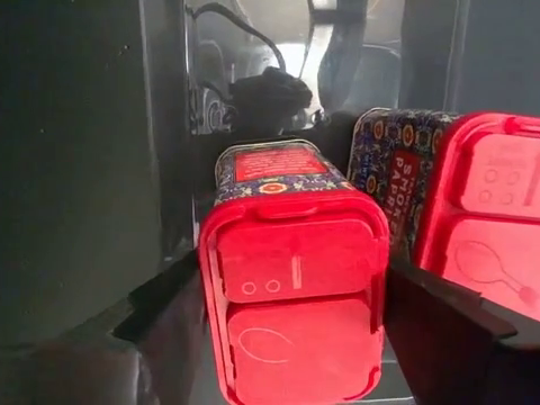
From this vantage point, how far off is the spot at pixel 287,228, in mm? Around 79 millimetres.
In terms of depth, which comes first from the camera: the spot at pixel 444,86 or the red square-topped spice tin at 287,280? The red square-topped spice tin at 287,280.
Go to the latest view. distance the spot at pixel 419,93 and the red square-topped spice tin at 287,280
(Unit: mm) Around 136 millimetres.
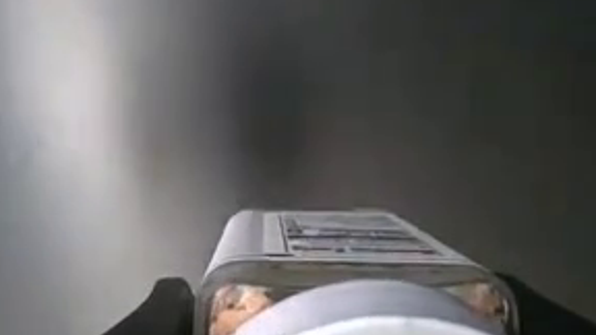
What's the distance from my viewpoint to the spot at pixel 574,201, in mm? Around 264 millimetres.
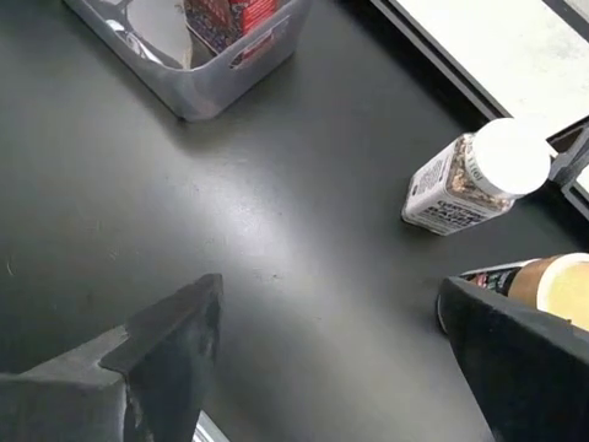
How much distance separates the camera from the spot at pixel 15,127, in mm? Around 304 millimetres.
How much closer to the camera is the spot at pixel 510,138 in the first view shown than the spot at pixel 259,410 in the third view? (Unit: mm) 176 millimetres.
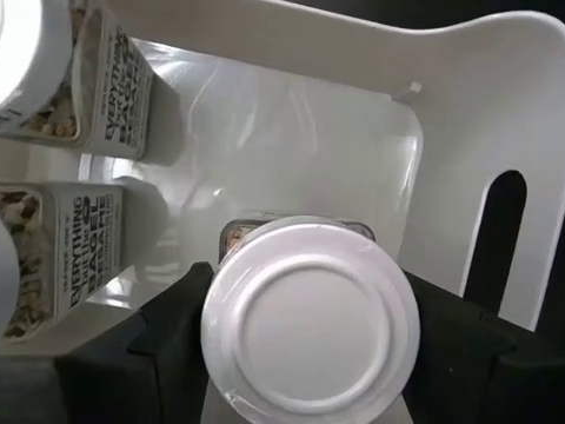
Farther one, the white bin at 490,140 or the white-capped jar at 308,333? The white bin.
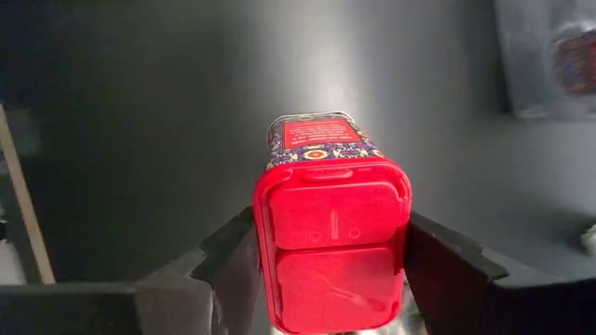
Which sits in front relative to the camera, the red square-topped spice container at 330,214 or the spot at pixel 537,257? The red square-topped spice container at 330,214.
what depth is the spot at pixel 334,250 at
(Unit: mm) Around 86 millimetres.
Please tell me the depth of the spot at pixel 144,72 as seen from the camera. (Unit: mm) Around 303 millimetres.
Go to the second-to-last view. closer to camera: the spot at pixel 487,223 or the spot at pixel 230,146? The spot at pixel 487,223.
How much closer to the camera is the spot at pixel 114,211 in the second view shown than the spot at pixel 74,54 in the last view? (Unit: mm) 52 millimetres.
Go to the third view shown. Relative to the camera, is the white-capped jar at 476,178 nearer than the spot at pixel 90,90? Yes.
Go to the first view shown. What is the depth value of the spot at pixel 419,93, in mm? Around 177 millimetres.
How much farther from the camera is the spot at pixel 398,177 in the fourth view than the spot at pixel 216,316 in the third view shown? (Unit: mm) 85 millimetres.
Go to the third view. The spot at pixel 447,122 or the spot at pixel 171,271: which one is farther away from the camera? The spot at pixel 447,122.
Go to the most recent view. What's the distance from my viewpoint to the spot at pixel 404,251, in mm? Around 94 millimetres.
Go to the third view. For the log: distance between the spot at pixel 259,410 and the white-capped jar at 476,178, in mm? Around 203 millimetres.
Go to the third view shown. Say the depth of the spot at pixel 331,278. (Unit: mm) Around 297 millimetres.
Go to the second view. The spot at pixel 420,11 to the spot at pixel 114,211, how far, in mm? Around 132 millimetres.
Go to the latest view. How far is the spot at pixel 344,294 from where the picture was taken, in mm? Around 91 millimetres.
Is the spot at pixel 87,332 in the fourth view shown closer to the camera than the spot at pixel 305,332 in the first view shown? No.
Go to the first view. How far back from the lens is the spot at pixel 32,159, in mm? Around 172 millimetres.
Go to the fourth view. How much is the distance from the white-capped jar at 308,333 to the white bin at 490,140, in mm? Around 110 millimetres.
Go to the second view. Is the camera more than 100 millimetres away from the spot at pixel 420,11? Yes.
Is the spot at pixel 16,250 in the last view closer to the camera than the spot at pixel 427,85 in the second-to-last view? No.
